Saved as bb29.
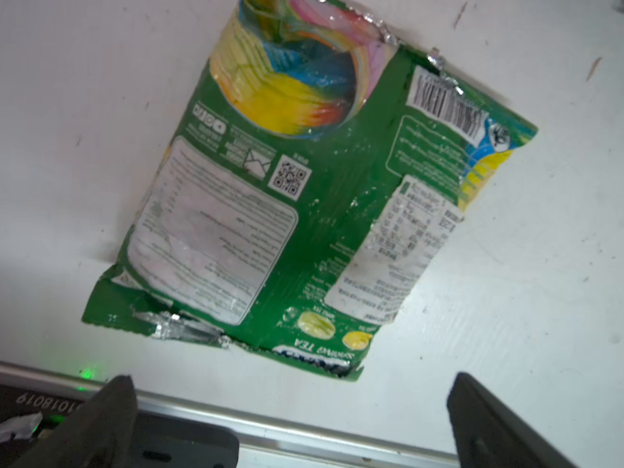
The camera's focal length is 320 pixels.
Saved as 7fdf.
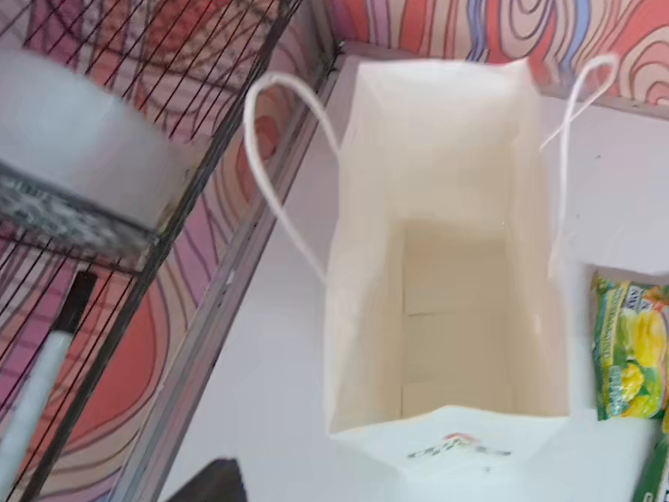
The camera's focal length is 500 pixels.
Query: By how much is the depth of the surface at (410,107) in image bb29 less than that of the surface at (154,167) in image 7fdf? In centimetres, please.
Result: 13.2 centimetres
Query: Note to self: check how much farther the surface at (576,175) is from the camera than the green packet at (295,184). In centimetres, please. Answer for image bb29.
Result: roughly 5.3 centimetres
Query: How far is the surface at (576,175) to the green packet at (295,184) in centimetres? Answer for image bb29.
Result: roughly 14.6 centimetres
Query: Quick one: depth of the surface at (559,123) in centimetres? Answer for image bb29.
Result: roughly 15.7 centimetres
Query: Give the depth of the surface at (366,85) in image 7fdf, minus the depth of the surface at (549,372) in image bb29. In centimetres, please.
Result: 14.1 centimetres
